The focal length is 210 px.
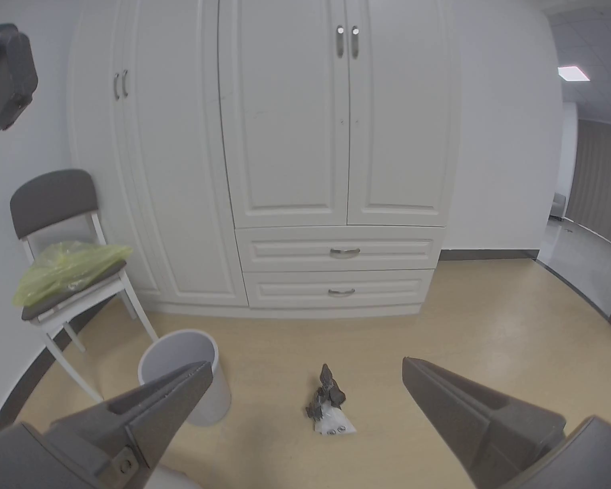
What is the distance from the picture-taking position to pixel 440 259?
1.382 meters

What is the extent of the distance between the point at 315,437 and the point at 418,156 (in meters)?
0.918

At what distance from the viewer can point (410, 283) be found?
81.5 centimetres

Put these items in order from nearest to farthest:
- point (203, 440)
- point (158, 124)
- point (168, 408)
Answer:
point (168, 408), point (203, 440), point (158, 124)

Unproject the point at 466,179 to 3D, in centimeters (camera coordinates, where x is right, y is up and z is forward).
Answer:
(107.8, 45.5, 116.1)

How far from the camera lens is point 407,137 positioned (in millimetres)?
591

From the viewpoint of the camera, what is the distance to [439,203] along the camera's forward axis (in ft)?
2.206

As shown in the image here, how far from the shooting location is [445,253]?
136.2cm

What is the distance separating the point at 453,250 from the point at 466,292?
432 millimetres

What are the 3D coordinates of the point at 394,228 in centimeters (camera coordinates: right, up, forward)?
(32.2, 5.9, 71.5)

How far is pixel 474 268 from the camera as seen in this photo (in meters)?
1.277

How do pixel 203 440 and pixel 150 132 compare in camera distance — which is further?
pixel 150 132

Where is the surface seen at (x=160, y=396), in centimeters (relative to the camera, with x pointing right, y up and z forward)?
(-4.9, -5.0, 5.0)

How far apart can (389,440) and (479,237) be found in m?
1.558

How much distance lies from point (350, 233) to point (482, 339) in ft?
2.609

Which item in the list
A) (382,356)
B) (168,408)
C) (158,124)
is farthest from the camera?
(382,356)

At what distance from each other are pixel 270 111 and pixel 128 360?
1.096 meters

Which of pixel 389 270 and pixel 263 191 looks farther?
pixel 389 270

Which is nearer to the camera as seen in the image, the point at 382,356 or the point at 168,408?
the point at 168,408

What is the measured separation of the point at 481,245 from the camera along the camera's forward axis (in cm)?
134.8

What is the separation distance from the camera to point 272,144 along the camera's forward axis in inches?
24.04

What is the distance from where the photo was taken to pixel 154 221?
0.707 m

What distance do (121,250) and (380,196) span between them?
0.871 meters
